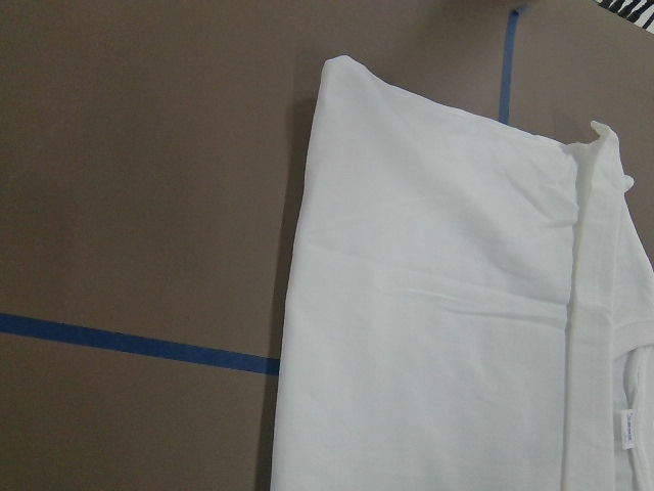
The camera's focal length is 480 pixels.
Prompt: Assess if point (77, 203) is at a larger distance from the camera than point (492, 75).
Response: No

Prompt: Between point (30, 167) and point (264, 114), which is further from where the shot was taken? Tell me briefly.
Response: Point (264, 114), by depth.

Prompt: If I'm looking through this camera, how far away is point (108, 243)? Report lengths in cm. Tell me briefly.
Response: It's roughly 27.9cm from the lens.

Prompt: What's the depth to point (329, 261)? Report lengths in cm. Tell me briefly.
Response: About 32.2cm from the camera.

Prompt: How far is point (77, 203) away from point (198, 302)? Report lengths in cm. Tell me briefly.
Response: roughly 9.1cm

Prompt: Camera-to-point (198, 302) range? Report lengths in cm. Tell me briefly.
Response: 29.1cm, roughly.

Prompt: Determine the distance from point (329, 261) to point (30, 167). Report lengths in cm. Tell me briefly.
Response: Estimated: 18.8cm.

Prompt: Tell me how far it is between point (108, 243) and point (492, 75). Report lengths in cm. Tell me briefly.
Response: Best guess: 33.4cm.

